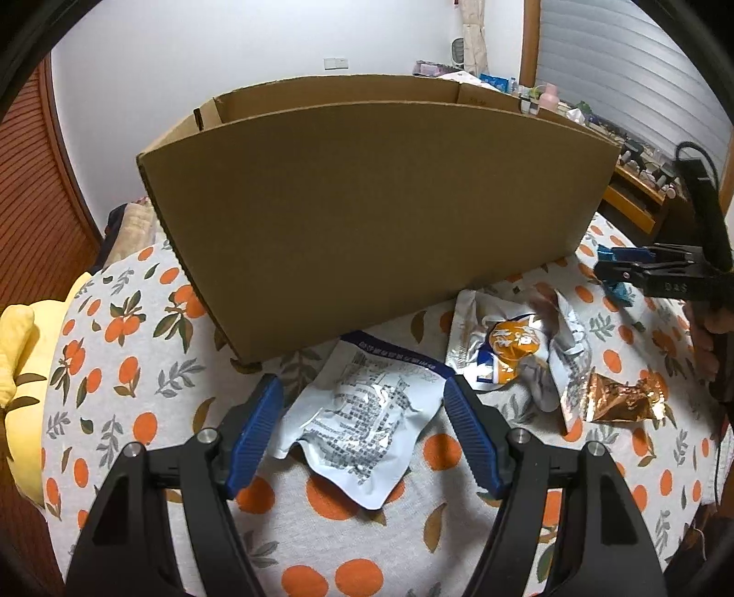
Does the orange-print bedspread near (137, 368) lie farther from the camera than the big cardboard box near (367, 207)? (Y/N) Y
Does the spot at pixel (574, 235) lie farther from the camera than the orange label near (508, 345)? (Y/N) Y
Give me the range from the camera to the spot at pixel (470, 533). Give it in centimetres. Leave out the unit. 8.8
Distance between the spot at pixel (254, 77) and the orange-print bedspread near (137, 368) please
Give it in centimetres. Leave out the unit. 190.9
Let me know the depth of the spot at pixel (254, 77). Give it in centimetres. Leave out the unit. 123.6
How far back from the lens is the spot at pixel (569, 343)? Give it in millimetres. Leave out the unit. 111
